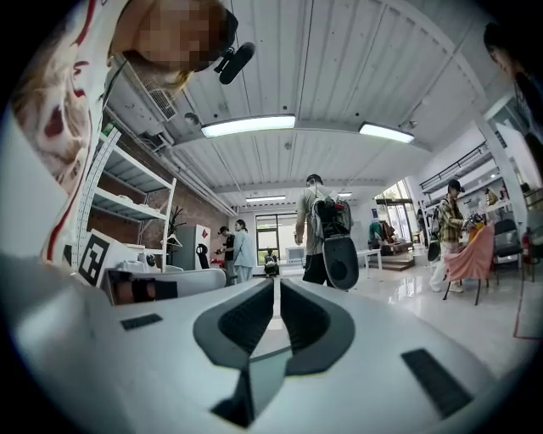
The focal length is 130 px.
Q: Tell me how far into the scene pixel column 240, row 180 sits, measured from the camera.
A: The depth of pixel column 240, row 180 is 3.39 m.
Q: Tell me how far into the scene pixel column 327, row 176 sits, measured from the camera.
A: The depth of pixel column 327, row 176 is 3.45 m.
Q: Tell me how far into the scene pixel column 382, row 185 sits, measured from the camera.
A: The depth of pixel column 382, row 185 is 3.56 m.
Q: Tell me how far into the scene pixel column 383, row 211 sits, measured from the camera.
A: The depth of pixel column 383, row 211 is 4.63 m.
Q: Tell me how far into the scene pixel column 240, row 160 sits, measured from the camera.
A: The depth of pixel column 240, row 160 is 2.63 m.
